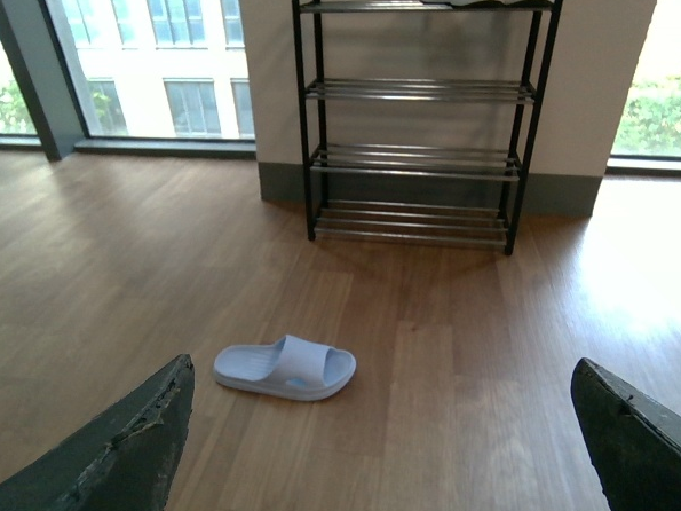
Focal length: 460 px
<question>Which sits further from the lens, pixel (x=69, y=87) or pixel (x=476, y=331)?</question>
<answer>pixel (x=69, y=87)</answer>
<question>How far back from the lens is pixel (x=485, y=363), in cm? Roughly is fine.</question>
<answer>79 centimetres</answer>
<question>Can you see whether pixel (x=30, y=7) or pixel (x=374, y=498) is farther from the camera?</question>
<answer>pixel (x=30, y=7)</answer>
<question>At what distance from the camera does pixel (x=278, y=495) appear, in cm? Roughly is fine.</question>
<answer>61 centimetres</answer>
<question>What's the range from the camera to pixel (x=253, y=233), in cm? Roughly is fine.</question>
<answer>121 centimetres</answer>
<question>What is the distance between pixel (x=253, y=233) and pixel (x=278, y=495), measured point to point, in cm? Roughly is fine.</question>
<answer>73 centimetres</answer>
